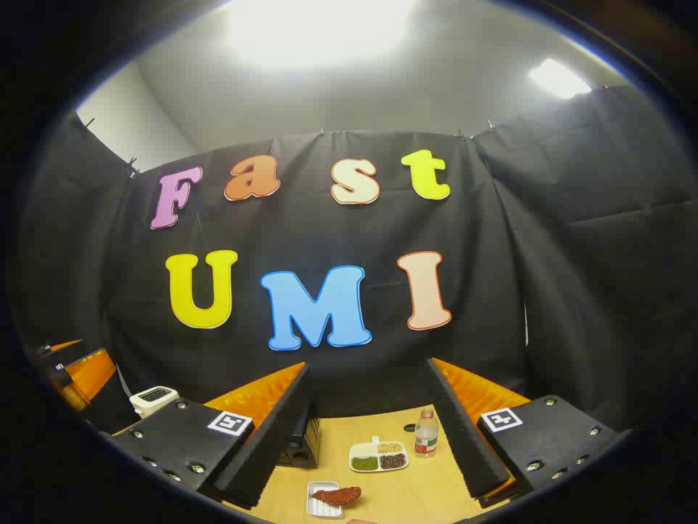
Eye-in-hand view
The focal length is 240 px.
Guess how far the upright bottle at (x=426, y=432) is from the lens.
Around 38.5cm.
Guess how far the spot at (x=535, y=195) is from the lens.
Around 62.5cm.
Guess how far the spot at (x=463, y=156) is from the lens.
Around 91.2cm.
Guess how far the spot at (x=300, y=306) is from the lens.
Around 75.1cm.
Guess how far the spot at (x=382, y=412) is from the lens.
Around 67.5cm.
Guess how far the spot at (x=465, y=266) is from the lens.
Around 78.0cm.
